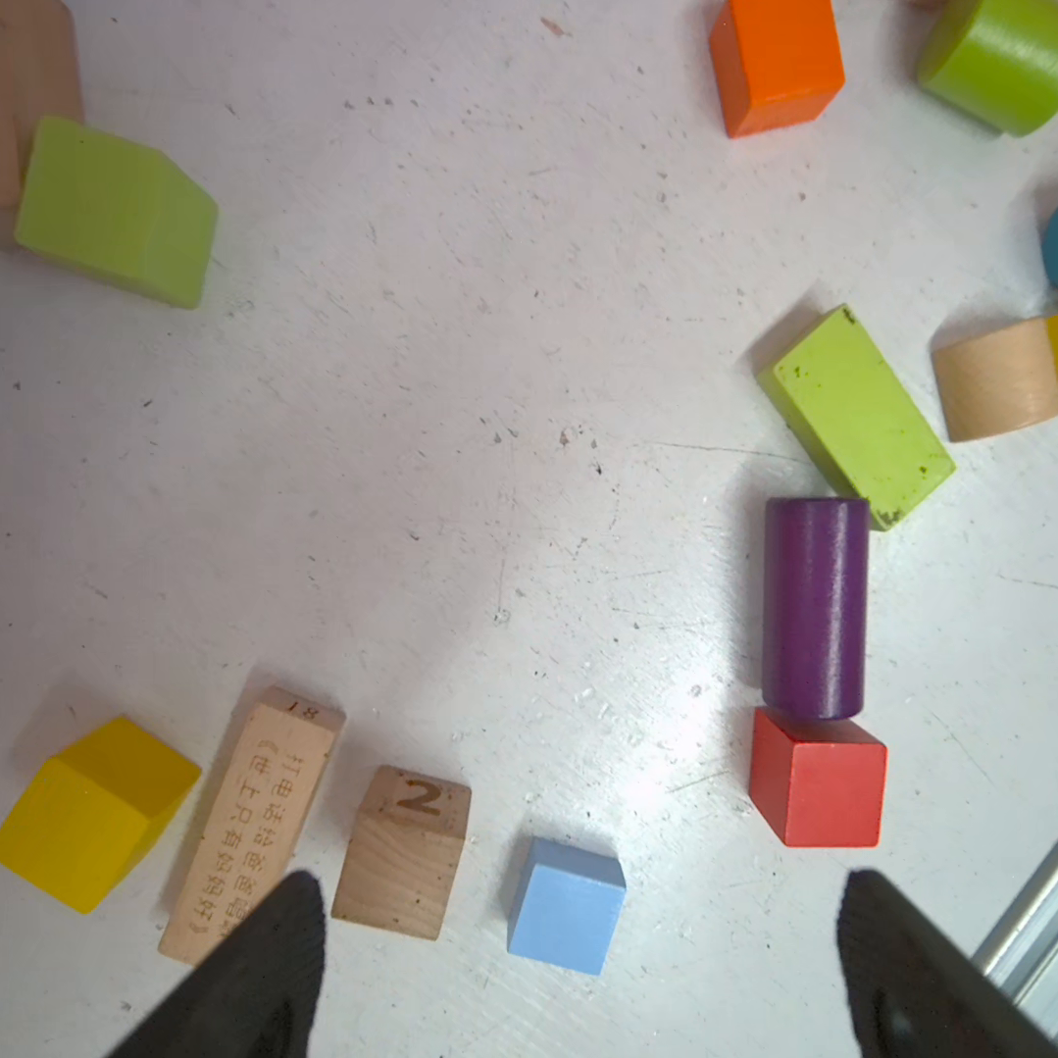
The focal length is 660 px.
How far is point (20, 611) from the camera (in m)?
0.189
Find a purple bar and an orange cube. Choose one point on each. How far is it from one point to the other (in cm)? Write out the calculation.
Purple bar: at (816, 529), depth ~ 18.4 cm
Orange cube: at (777, 29), depth ~ 17.9 cm
Gap across the image ~ 12.8 cm
Depth gap = 18.4 - 17.9 = 0.5 cm
Straight-line distance = sqrt(gap across the image**2 + depth gap**2) = sqrt(12.8**2 + 0.5**2) = 12.8 cm
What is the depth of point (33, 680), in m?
0.190
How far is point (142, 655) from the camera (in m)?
0.193
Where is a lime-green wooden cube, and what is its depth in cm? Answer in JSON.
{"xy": [116, 214], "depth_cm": 15.7}
